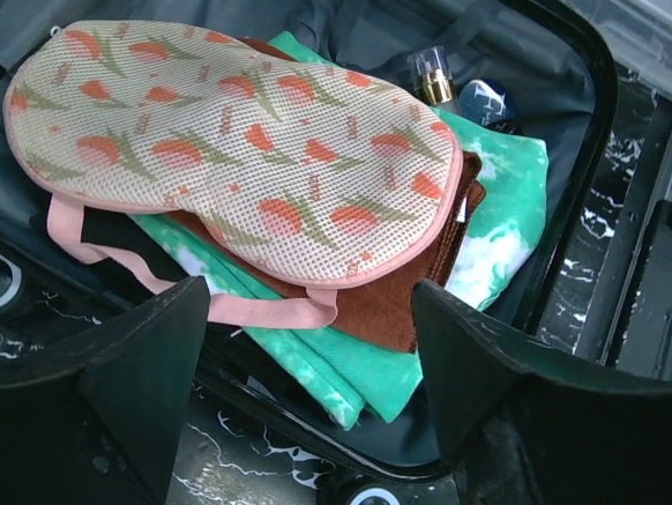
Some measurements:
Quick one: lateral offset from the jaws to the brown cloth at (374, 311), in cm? Maybe 4.1 centimeters right.
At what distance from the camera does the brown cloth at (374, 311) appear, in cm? Close to 29.3 centimeters.
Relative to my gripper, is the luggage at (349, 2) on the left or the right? Right, I think.
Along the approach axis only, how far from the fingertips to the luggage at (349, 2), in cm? The luggage at (349, 2) is 36.9 centimeters ahead.
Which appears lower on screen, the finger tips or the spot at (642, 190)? In the image, the finger tips appear lower than the spot at (642, 190).
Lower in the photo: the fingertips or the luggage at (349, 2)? In the photo, the fingertips appear lower than the luggage at (349, 2).
